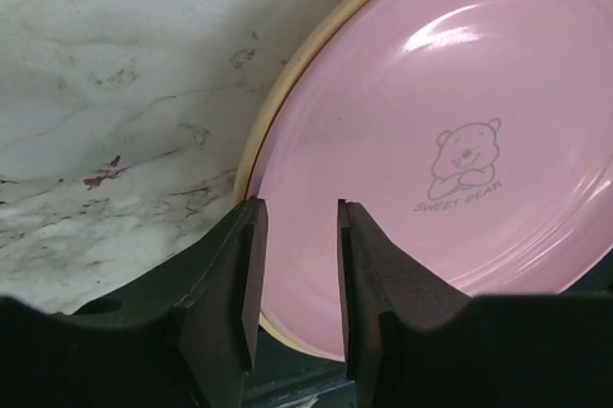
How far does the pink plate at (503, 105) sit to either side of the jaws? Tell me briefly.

Should be 8.1 cm right.

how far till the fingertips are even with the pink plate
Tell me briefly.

About 6.3 cm along the axis.

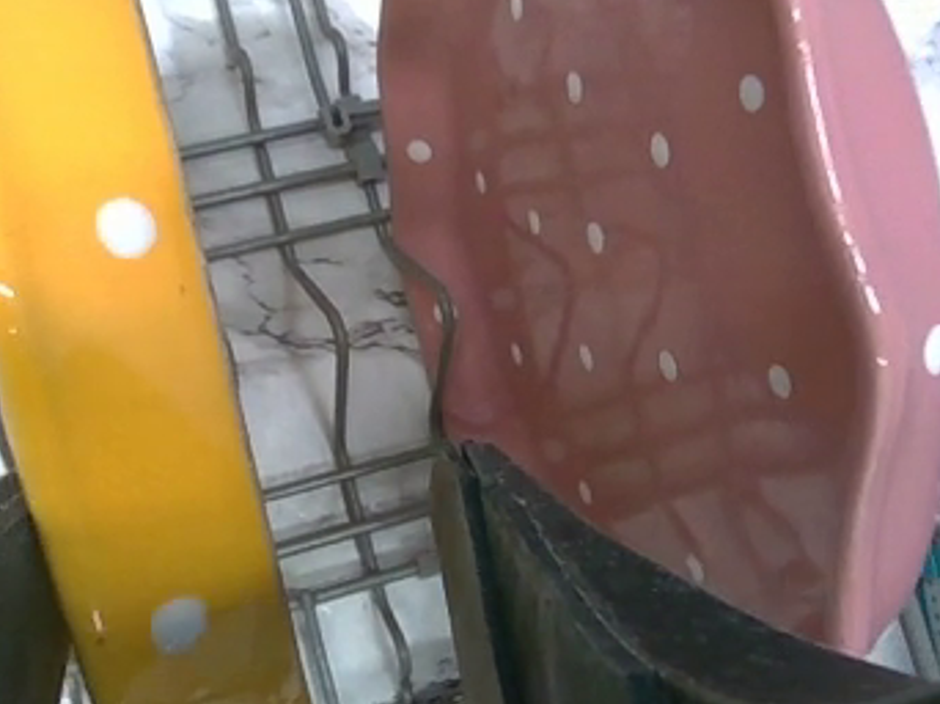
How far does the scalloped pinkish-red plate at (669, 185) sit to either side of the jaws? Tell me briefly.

Should be 7.0 cm right.

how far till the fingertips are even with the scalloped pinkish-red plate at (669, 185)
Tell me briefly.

About 6.3 cm along the axis.

